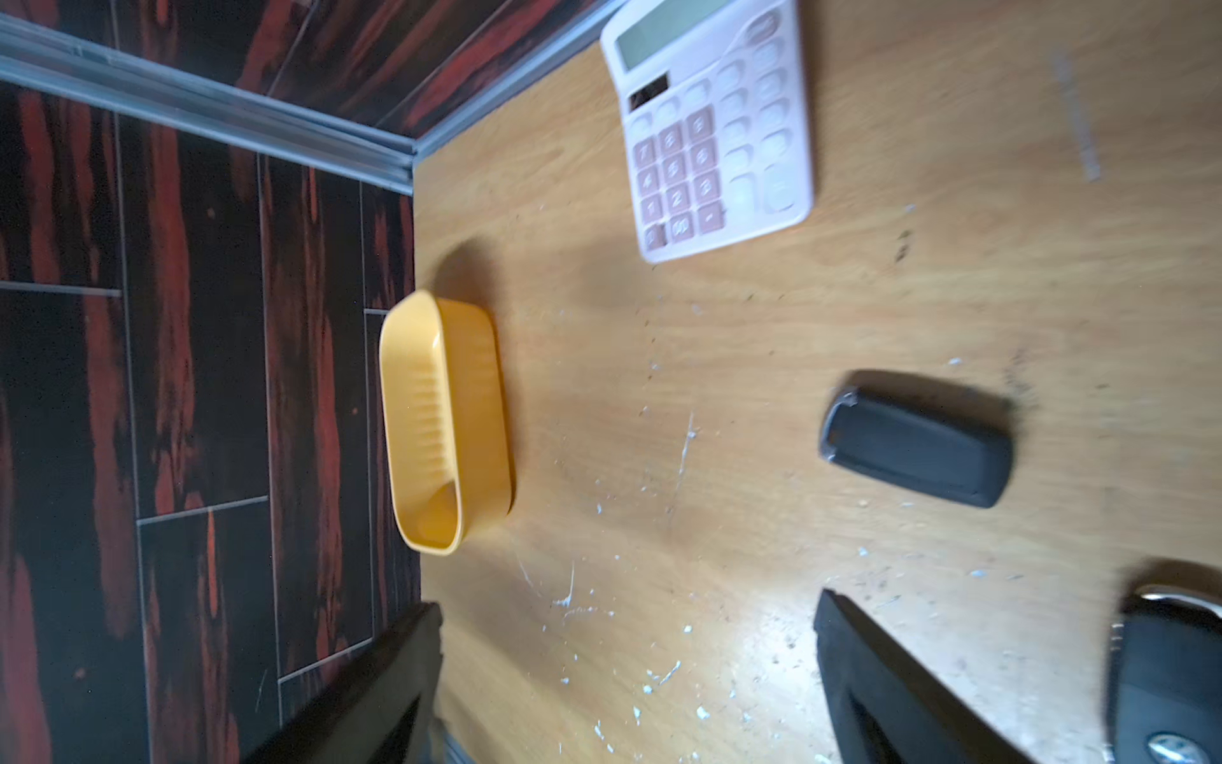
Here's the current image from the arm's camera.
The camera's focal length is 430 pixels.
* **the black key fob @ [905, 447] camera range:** 19.7 cm
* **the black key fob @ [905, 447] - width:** 3.4 cm
